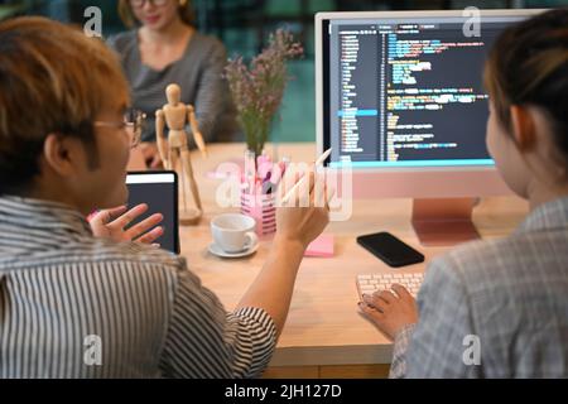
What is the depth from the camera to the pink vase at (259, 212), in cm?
176.0
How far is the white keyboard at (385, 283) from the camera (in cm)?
152.8
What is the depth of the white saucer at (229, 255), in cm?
166.3
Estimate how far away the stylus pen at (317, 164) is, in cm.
147.9
